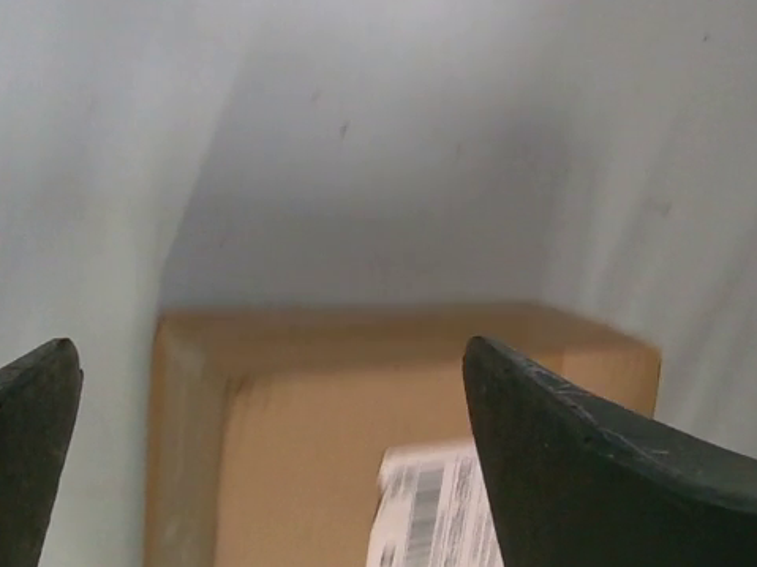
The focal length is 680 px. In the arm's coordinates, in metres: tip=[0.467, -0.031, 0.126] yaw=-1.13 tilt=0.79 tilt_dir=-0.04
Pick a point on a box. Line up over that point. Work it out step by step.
Box: pixel (293, 392)
Where the gripper would land: (142, 262)
Gap right in the image ≈ 0.025 m
Gap up in the image ≈ -0.027 m
Image right, in the arm's axes = (cos(yaw), sin(yaw)) = (cos(-1.13), sin(-1.13)) = (0.427, -0.904)
Image up, in the arm's axes = (-sin(yaw), cos(yaw)) = (0.904, 0.427)
Move = gap right · image right + gap up · image up = 0.025 · (0.427, -0.904) + (-0.027) · (0.904, 0.427) = (-0.014, -0.034) m
Target = tip + move = (0.467, -0.031) + (-0.014, -0.034) = (0.453, -0.065) m
Length of the move = √((-0.014)² + (-0.034)²) = 0.037 m
Lined up already (within 0.02 m)? 0.037 ≥ 0.02, so no
